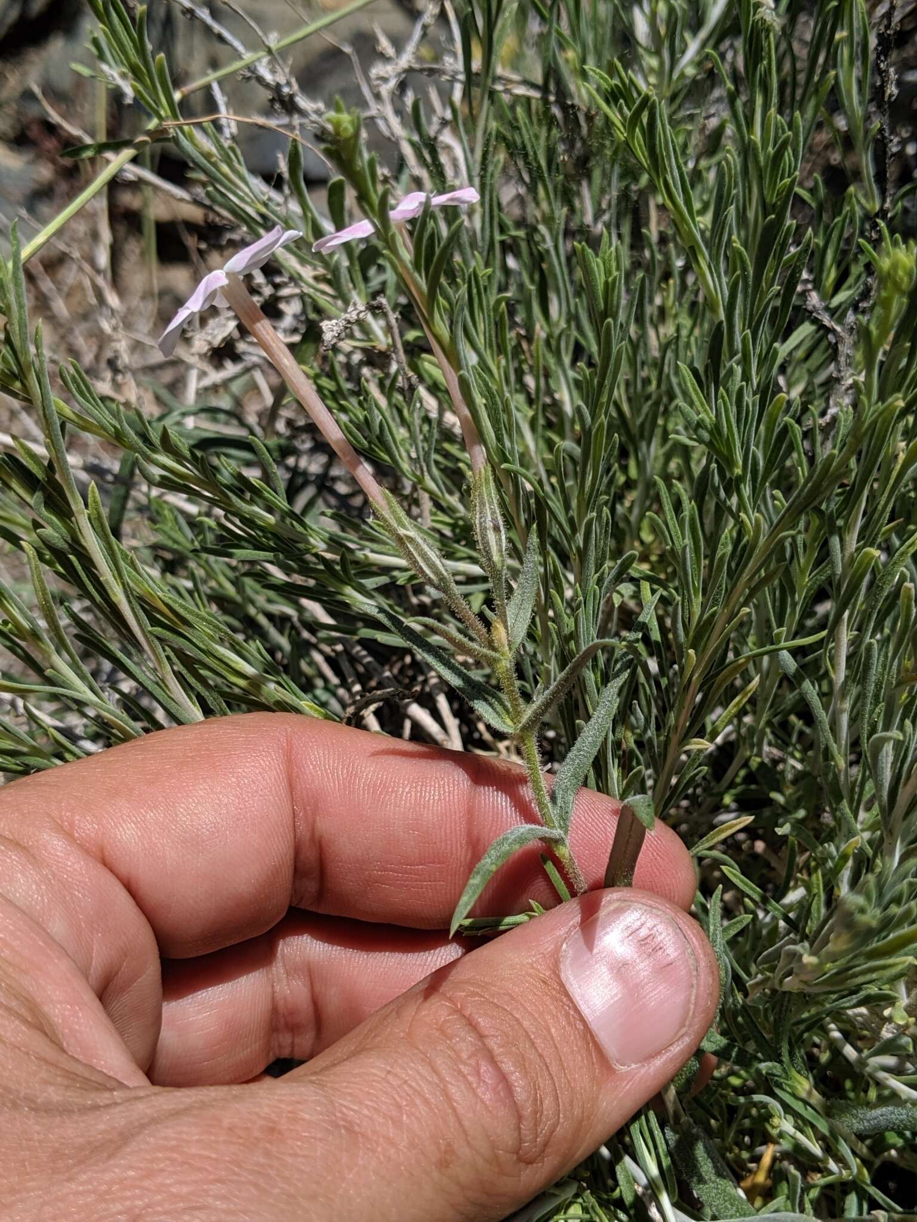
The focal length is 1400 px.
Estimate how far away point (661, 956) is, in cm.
16.4
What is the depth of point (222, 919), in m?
0.201
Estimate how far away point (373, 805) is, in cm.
20.5
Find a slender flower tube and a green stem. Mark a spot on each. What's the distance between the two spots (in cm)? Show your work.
Slender flower tube: pixel (415, 292), depth ≈ 14.1 cm
Green stem: pixel (536, 770), depth ≈ 15.6 cm
Offset across the image ≈ 5.2 cm
Depth offset = 15.6 - 14.1 = 1.5 cm
Total distance = sqrt(offset across the image^2 + depth offset^2) = sqrt(5.2^2 + 1.5^2) = 5.4 cm
